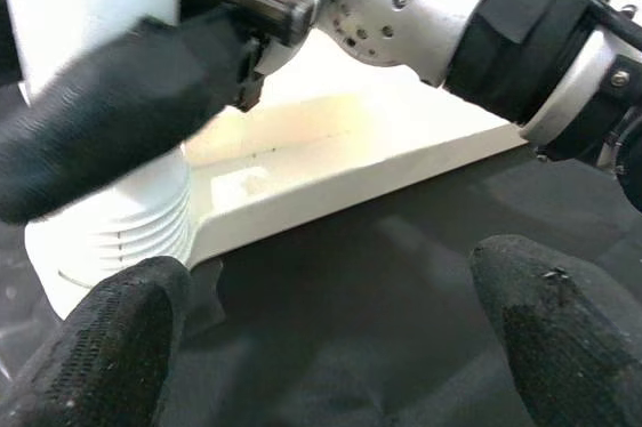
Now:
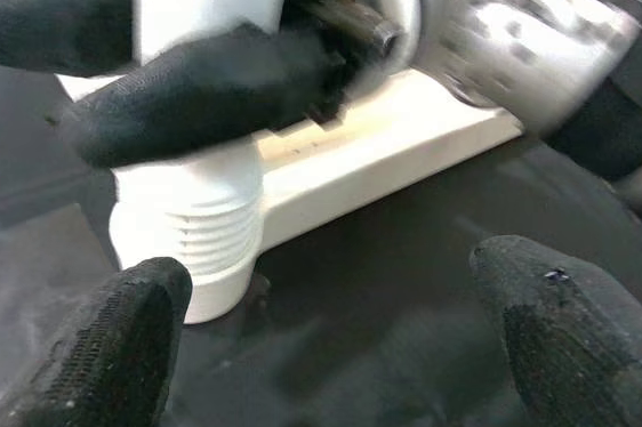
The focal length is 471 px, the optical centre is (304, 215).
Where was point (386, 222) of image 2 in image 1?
[335, 237]
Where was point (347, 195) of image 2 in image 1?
[298, 209]
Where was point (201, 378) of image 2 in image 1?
hidden
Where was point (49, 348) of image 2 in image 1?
on the gripper
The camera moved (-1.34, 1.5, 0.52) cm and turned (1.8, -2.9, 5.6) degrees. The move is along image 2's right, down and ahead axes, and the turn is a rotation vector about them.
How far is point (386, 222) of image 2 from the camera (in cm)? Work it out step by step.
In image 1: (335, 237)
Lens distortion: small
With the camera's turn undone = (335, 237) rotated by (-1.8, 2.9, -5.6) degrees = (362, 248)
Shift in y = 248 - 222 = 26 px
Pixels from centre = 248 - 215 = 33 px
Depth = (focal length * move down - pixels from centre * move ahead) / shift = (471 * 1.5 - 33 * 0.52) / 26 = (706.5 - 17.16) / 26 = 689.34 / 26 = 26.5 cm
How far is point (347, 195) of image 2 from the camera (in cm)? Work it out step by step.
In image 1: (298, 209)
Lens distortion: small
With the camera's turn undone = (298, 209) rotated by (-1.8, 2.9, -5.6) degrees = (322, 223)
Shift in y = 223 - 195 = 28 px
Pixels from centre = 223 - 215 = 8 px
Depth = (focal length * move down - pixels from centre * move ahead) / shift = (471 * 1.5 - 8 * 0.52) / 28 = (706.5 - 4.16) / 28 = 702.34 / 28 = 25.1 cm
